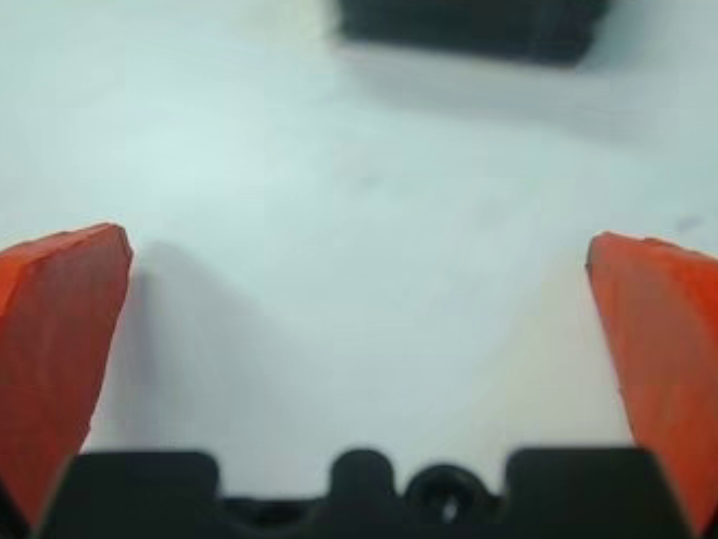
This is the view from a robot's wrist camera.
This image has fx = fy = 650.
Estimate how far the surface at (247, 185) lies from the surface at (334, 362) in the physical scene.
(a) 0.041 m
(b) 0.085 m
a
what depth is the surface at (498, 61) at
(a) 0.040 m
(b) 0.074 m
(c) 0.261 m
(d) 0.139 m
d
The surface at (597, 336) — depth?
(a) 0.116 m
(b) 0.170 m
a
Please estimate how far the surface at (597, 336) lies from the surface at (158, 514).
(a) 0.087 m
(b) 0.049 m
a
